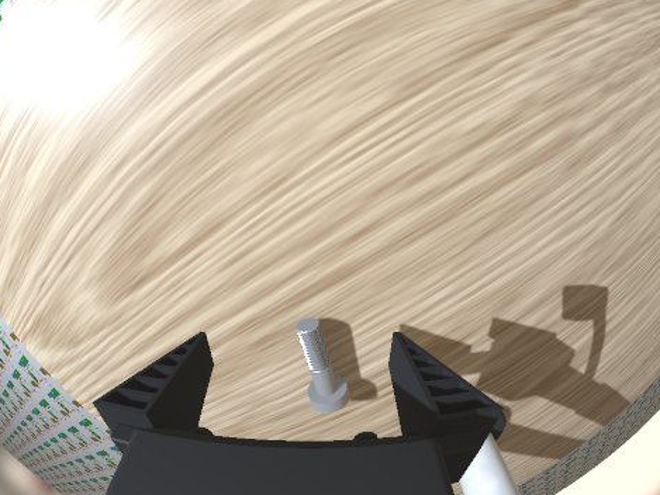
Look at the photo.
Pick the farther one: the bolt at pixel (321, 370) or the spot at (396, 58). the bolt at pixel (321, 370)
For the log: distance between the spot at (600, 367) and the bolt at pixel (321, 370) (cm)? 37.3 centimeters
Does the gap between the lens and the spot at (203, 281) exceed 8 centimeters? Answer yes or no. yes
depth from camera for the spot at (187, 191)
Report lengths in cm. 16.9 centimeters
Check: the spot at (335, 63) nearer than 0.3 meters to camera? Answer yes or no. yes
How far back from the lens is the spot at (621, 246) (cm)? 20.3 centimeters
